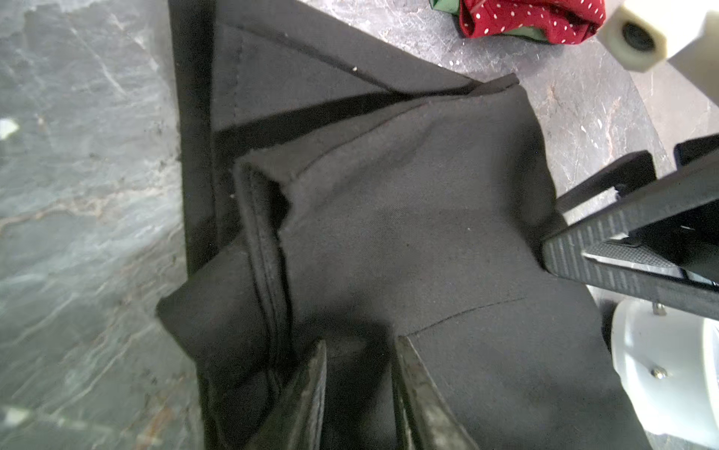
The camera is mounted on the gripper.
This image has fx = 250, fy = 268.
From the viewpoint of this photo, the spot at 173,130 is 0.10 m away.
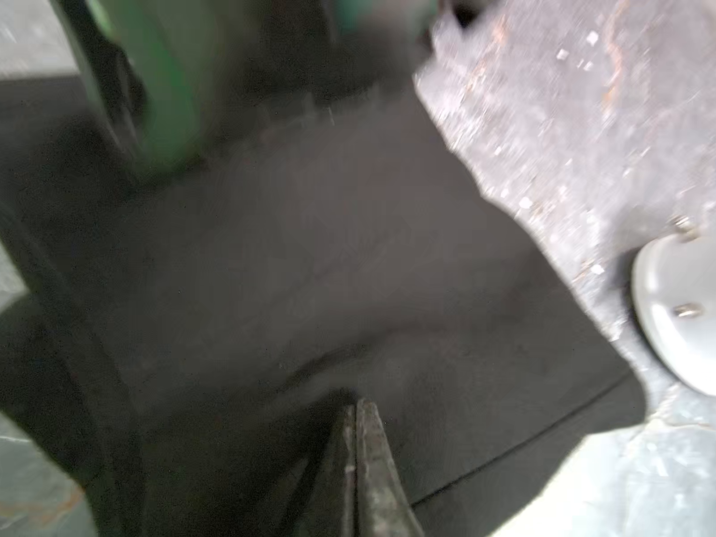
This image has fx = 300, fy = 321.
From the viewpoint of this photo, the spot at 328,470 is 0.07 m away.
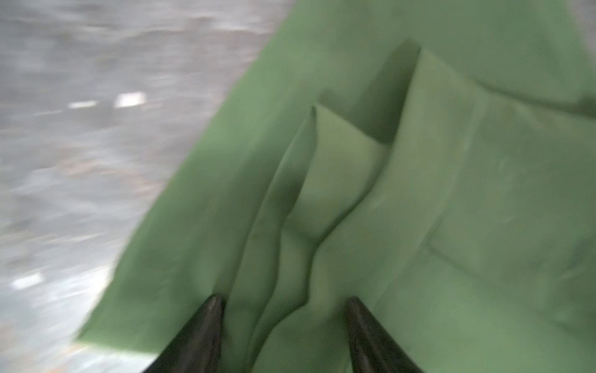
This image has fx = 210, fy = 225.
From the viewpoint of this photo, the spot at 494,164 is 0.10 m away.
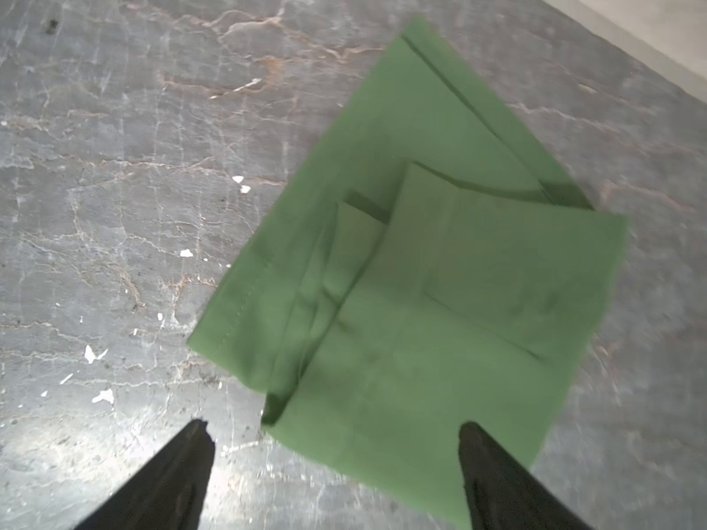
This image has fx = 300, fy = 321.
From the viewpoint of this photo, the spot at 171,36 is 0.17 m away.
